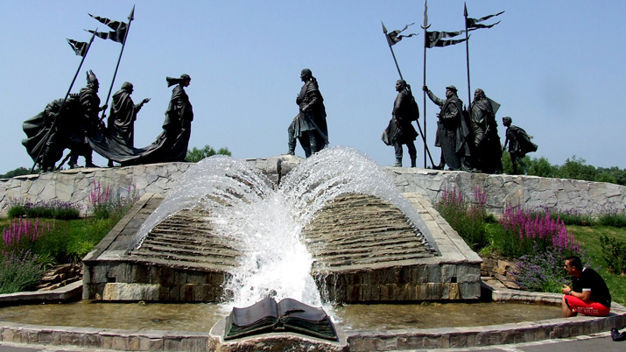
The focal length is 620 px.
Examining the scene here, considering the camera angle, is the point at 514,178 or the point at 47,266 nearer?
the point at 47,266

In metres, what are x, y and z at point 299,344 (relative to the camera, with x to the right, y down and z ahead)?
(-0.09, 1.10, 4.06)

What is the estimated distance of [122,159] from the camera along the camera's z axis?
57.3ft

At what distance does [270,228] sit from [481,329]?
4.91 meters

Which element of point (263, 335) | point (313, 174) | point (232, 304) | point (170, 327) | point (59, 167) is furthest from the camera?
point (59, 167)

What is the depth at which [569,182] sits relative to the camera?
54.2ft

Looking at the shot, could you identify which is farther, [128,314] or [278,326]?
[128,314]

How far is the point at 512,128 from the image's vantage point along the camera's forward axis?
18281 millimetres

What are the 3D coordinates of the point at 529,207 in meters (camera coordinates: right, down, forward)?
(5.57, 0.80, 16.06)

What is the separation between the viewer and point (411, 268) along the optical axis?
8.61m

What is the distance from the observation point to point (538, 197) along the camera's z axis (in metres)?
16.3

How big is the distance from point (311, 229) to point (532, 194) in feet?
26.9

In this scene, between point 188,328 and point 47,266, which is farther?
point 47,266

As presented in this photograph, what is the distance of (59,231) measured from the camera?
11117mm

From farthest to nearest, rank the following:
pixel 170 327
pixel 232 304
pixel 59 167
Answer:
1. pixel 59 167
2. pixel 232 304
3. pixel 170 327

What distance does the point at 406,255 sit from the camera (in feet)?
30.1

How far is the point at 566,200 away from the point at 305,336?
1395 centimetres

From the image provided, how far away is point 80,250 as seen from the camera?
423 inches

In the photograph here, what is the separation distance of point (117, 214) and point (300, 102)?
267 inches

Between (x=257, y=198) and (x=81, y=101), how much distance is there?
7.78 m

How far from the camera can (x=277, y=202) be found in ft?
40.2

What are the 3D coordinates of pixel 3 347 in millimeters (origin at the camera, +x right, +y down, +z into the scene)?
(-2870, 1590, 5797)

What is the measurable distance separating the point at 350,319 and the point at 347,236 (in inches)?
103
